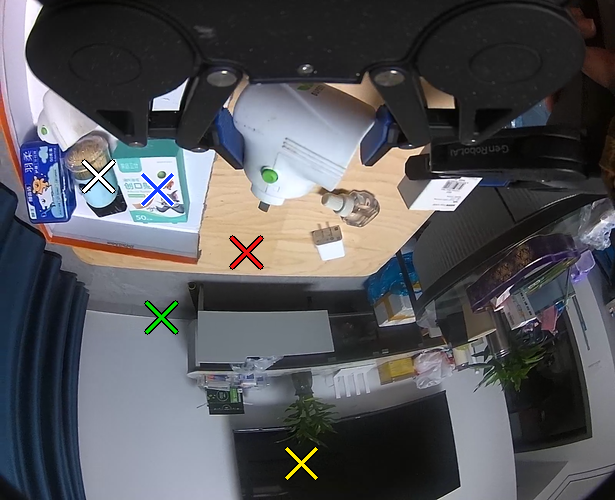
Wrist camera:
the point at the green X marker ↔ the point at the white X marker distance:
60.2 inches.
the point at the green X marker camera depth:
58.3 inches.
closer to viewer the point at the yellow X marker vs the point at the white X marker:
The point at the white X marker.
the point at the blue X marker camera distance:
10.1 inches.
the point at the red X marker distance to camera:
17.3 inches.
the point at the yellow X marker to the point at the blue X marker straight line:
59.5 inches.
